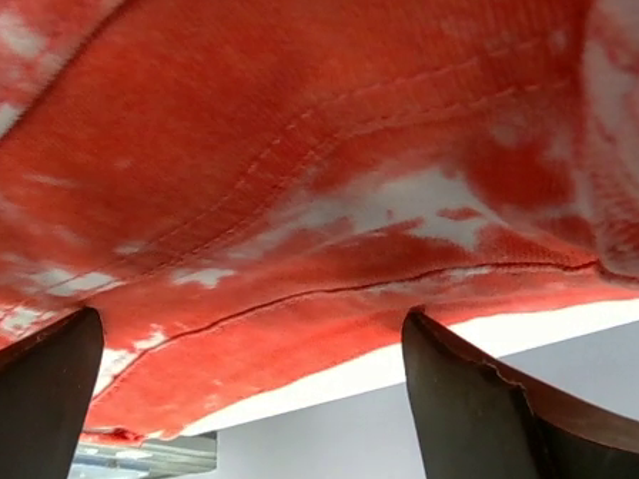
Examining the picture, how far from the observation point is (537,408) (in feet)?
0.282

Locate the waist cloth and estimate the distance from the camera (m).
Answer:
[288,123], 0.088 m

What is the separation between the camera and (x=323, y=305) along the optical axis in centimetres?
14.1

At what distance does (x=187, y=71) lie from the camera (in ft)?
0.253

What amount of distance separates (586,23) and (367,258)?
64mm

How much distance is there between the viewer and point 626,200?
9.3cm

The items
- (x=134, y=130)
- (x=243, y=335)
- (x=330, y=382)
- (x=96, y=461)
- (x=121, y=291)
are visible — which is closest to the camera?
(x=134, y=130)

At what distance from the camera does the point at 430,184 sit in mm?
105

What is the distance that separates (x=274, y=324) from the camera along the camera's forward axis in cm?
14.9

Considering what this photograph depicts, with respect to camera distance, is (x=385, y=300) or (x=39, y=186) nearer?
(x=39, y=186)

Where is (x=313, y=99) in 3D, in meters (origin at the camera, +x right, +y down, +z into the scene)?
(-0.001, -0.021, 0.084)

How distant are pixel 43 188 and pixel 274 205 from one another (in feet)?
0.136

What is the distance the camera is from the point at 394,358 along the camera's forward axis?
20.3cm

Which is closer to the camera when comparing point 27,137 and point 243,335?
point 27,137

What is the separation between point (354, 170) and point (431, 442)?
65 millimetres

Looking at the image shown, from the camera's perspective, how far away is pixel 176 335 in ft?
0.503

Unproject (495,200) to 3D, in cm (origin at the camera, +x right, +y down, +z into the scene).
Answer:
(3.3, -0.7, 11.0)

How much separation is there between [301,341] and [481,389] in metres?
0.072
